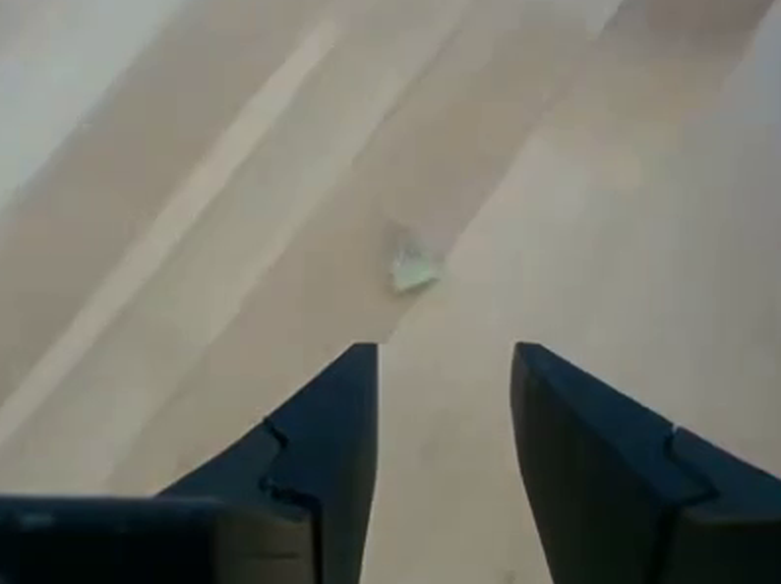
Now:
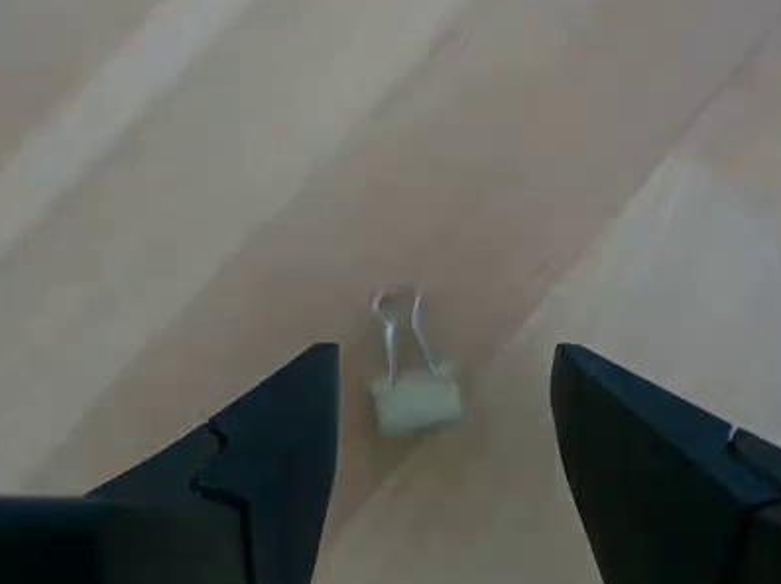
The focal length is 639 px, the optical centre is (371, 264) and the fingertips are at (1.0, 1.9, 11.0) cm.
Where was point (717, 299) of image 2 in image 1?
[553, 221]
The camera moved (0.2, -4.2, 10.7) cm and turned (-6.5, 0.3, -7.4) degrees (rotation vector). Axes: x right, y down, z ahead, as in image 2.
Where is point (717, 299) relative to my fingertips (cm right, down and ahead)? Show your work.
Same point in image 1: (553, 221)
Lens distortion: small
Without the rotation = (553, 221) rotated by (6.5, -0.3, 7.4) degrees = (560, 172)
Parallax in x = 560 − 717 = -157 px
Pixels from centre = 560 − 371 = 189 px
Depth = (focal length × move right − pixels from centre × move ahead) ÷ parallax = (639 × 0.2 − 189 × 10.7) ÷ (-157) = (127.8 − 2022.3) ÷ (-157) = -1894.5 ÷ (-157) = 12.1 cm
Right of the camera = (x − centre x) × depth ÷ focal length = (717 − 371) × 12.1 ÷ 639 = 6.6 cm
Down from the camera = (y − centre y) × depth ÷ focal length = (299 − 264) × 12.1 ÷ 639 = 0.7 cm
From the fingertips = (right, down, depth) − fingertips = (6.6, 0.7, 12.1) − (1.0, 1.9, 11.0) = (5.6, -1.2, 1.1) cm
If I closed now, would that point be between the fingertips? no
